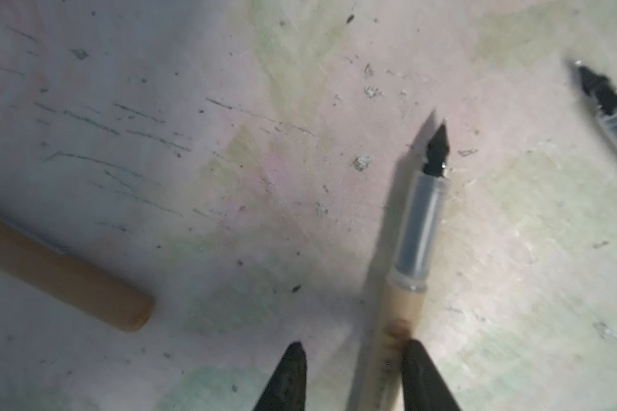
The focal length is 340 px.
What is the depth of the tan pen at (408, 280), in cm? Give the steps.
Real span ≈ 1.2 cm
Opposite edges: (388, 276), (426, 285)
Span in the image = √((426 − 388)² + (285 − 276)²) = 39 px
Distance from the camera = focal length × real span ÷ span in the image = 340 × 1.2 ÷ 39 = 10.5 cm
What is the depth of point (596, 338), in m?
0.106
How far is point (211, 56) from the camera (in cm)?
9.9
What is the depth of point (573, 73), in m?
0.097
